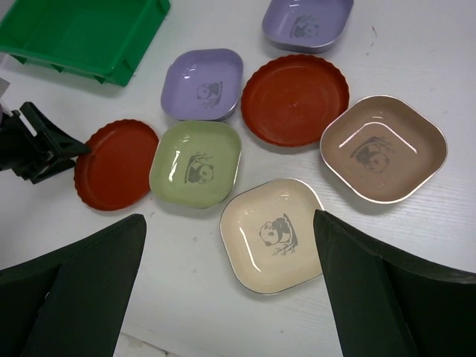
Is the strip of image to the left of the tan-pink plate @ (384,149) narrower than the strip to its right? no
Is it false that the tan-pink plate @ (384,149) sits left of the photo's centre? yes
